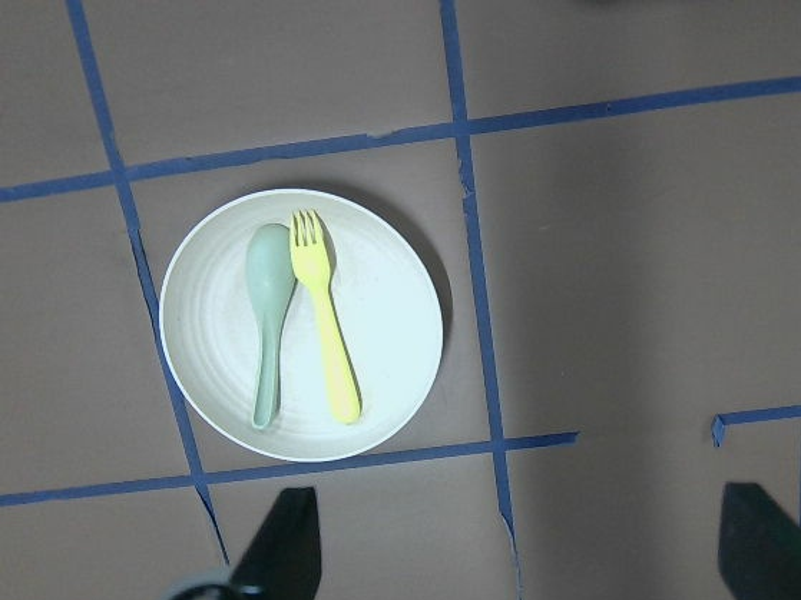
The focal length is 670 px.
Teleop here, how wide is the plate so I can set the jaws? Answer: 19.5 cm
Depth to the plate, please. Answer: 48.1 cm
